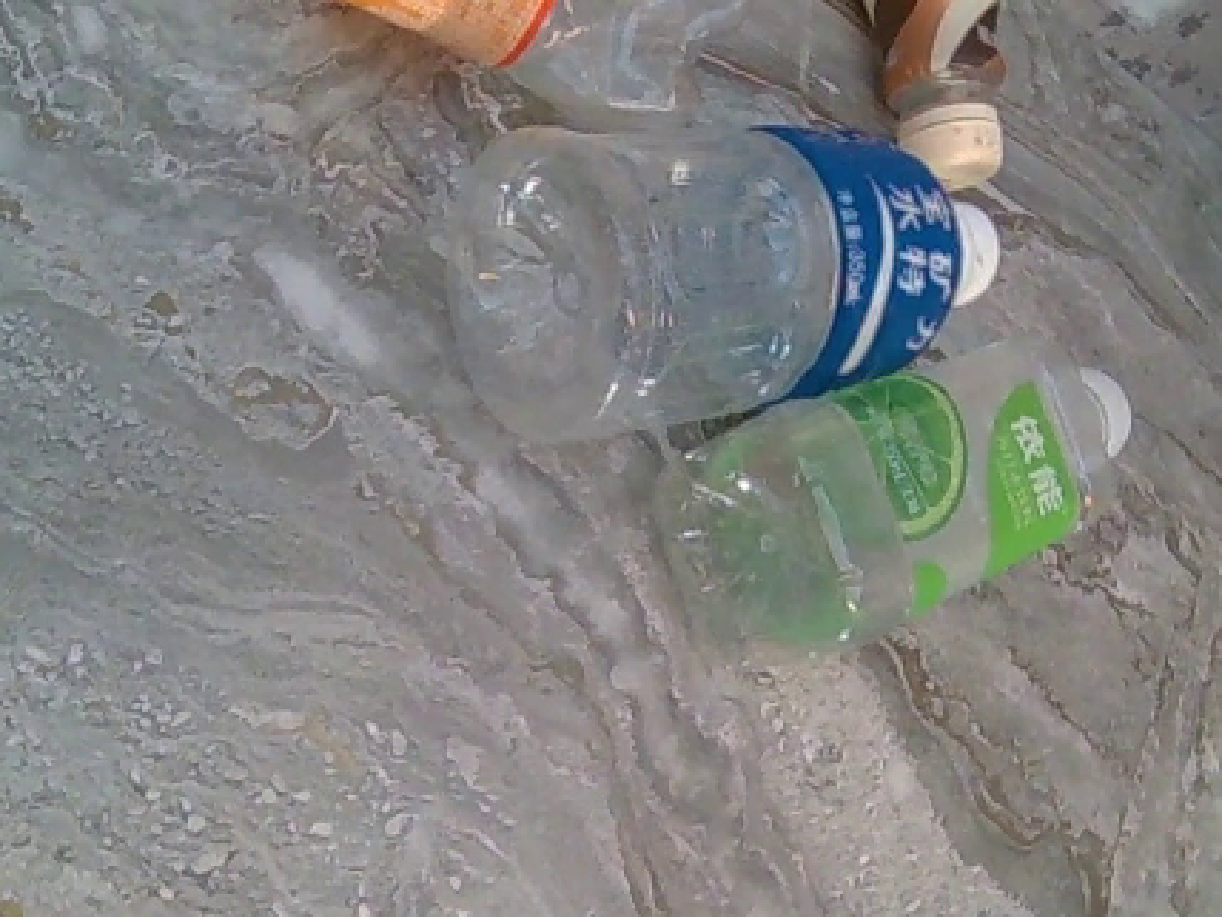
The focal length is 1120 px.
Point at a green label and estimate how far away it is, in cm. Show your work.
Pixel: (1032, 494)
Edge pixels: (1034, 383), (1034, 553)
Apparent size = 553 - 383 = 170 px
True size ≈ 4.6 cm
Distance = focal length × true size / apparent size = 1120 × 4.6 / 170 = 30.3 cm
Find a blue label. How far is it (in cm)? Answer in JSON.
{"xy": [893, 215], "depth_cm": 26.4}
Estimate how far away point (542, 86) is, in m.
0.254
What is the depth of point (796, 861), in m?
0.290
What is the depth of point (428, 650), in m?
0.243
